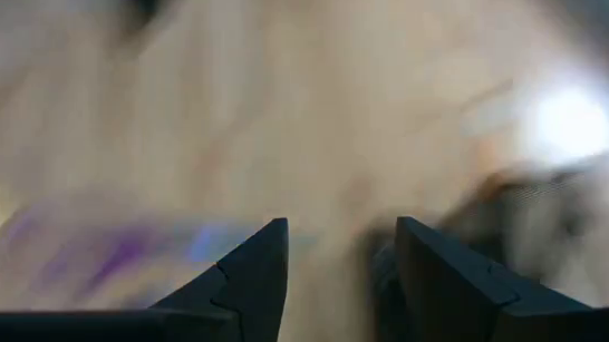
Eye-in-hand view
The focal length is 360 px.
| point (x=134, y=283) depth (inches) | 10.0 |
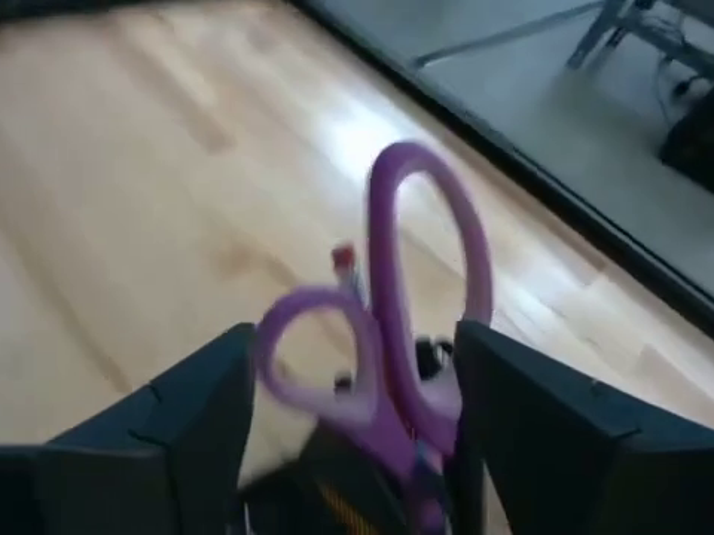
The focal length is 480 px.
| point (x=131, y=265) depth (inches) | 10.9 |
